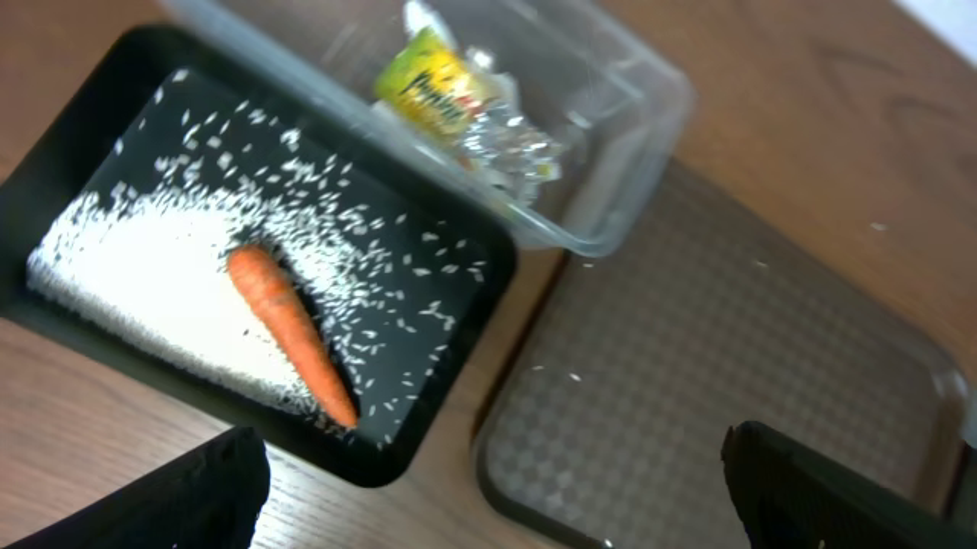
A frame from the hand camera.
Planning a pinch grasp: is the small orange carrot narrower than the 0.043 metres finger gap? Reply YES or NO. -> YES.
How far does the camera sit from the small orange carrot, in m? Round it. Tell me briefly. -> It's 0.30 metres away.
how long the small orange carrot in real life
[m] Round it. Tell me briefly. -> 0.13 metres, roughly.
